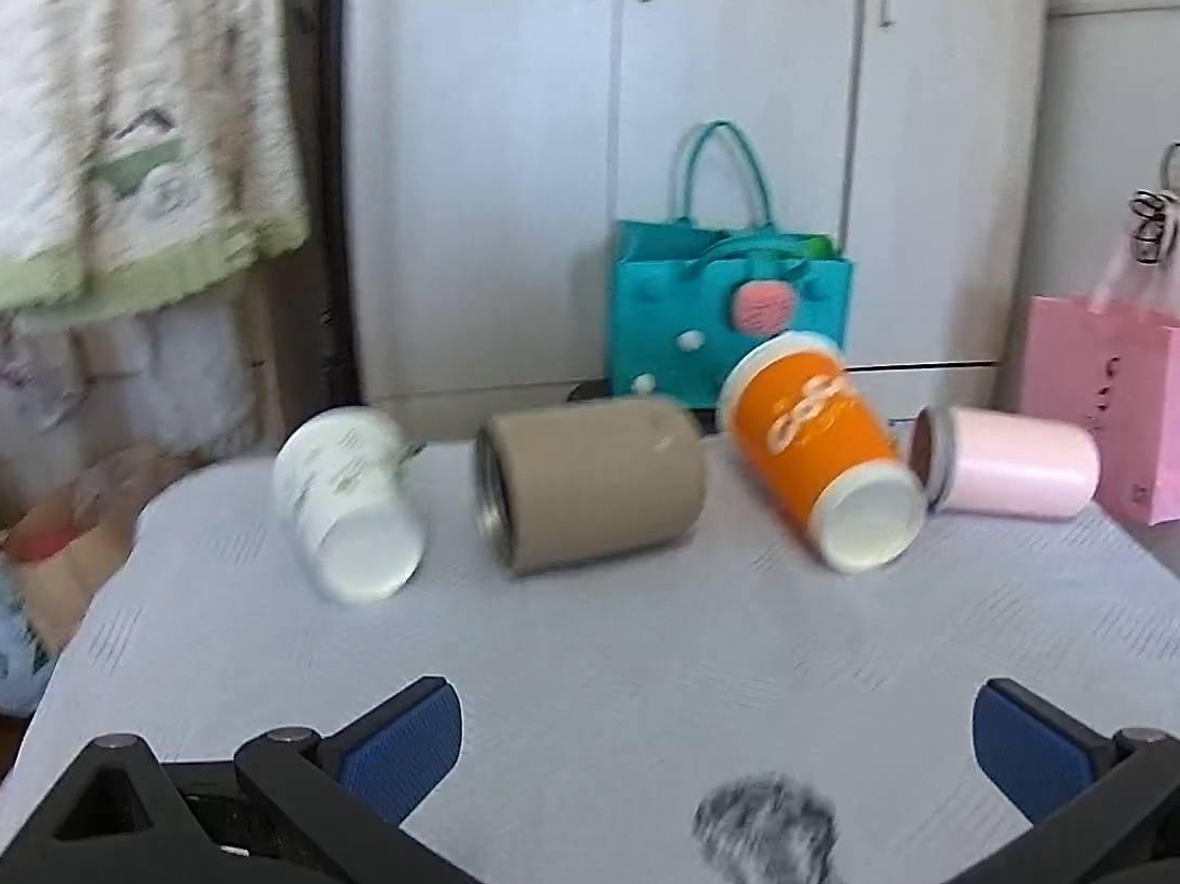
**Question:** To blur out the orange cup at x=791, y=408 for privacy, which half of the image can stay sharp, left or right?
**Answer:** Left.

**Question:** Between the orange cup at x=791, y=408 and the beige cup at x=581, y=481, which has the smaller pixel column number, counting from the image's left edge: the orange cup at x=791, y=408 or the beige cup at x=581, y=481?
**Answer:** The beige cup.

